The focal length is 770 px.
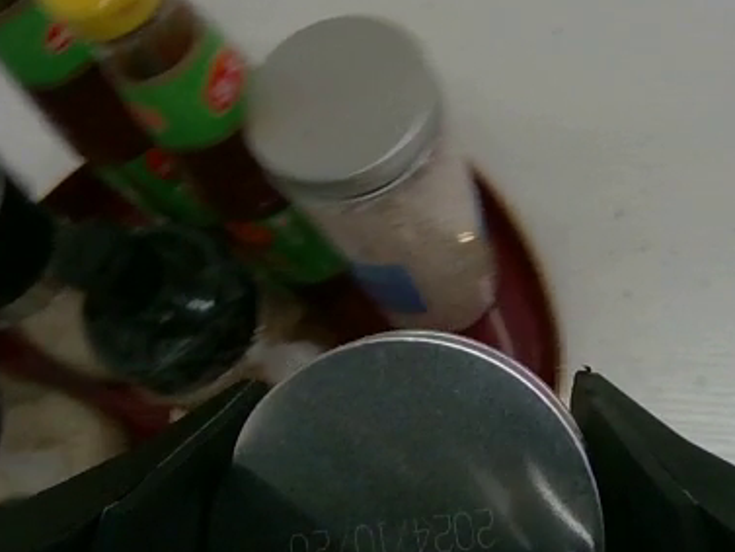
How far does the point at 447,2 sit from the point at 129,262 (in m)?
0.257

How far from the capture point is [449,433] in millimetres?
104

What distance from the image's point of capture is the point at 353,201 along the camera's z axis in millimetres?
227

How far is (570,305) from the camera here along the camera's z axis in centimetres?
34.0

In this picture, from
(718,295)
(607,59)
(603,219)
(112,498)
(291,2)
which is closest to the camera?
(112,498)

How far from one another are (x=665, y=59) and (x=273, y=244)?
21.7 cm

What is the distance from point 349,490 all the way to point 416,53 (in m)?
0.154

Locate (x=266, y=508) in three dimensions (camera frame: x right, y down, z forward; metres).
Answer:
(-0.014, 0.032, 0.107)

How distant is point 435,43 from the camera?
0.415 metres

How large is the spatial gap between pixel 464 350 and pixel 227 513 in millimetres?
40

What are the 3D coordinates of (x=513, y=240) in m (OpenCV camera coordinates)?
(0.065, -0.016, 0.337)

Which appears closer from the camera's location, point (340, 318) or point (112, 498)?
point (112, 498)

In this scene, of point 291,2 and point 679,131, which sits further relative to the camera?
point 291,2

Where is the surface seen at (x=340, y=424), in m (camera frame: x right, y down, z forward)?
(-0.004, 0.021, 0.107)

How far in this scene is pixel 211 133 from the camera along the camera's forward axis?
10.13 inches

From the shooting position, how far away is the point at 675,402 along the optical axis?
1.022 feet

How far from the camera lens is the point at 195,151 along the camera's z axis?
0.264 metres

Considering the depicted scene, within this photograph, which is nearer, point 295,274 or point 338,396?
point 338,396

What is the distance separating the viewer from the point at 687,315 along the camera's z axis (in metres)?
0.324

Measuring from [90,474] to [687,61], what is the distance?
358 mm

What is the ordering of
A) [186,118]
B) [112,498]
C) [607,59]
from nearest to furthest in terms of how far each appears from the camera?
[112,498] < [186,118] < [607,59]

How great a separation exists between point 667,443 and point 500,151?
0.963 feet

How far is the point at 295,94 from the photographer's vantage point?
0.231 meters
